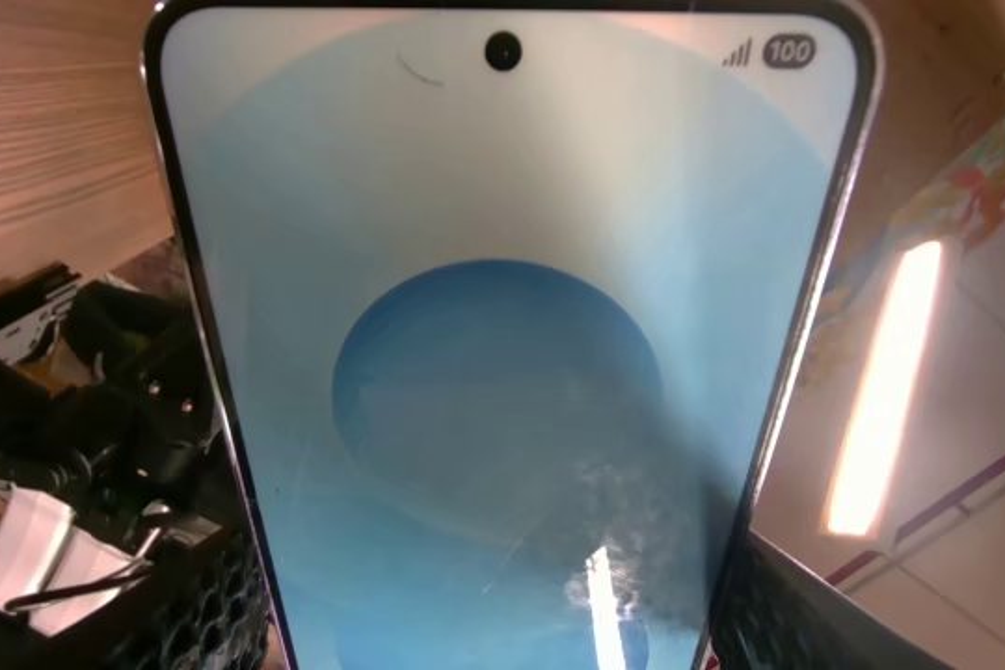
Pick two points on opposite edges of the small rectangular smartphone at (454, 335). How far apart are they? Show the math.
Physical size ≈ 7.2 cm
Edge pixels: (205, 335), (803, 335)
Size in the image = 803 − 205 = 598 px
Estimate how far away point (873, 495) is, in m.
1.695
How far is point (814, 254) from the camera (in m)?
0.067
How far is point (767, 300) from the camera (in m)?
0.069
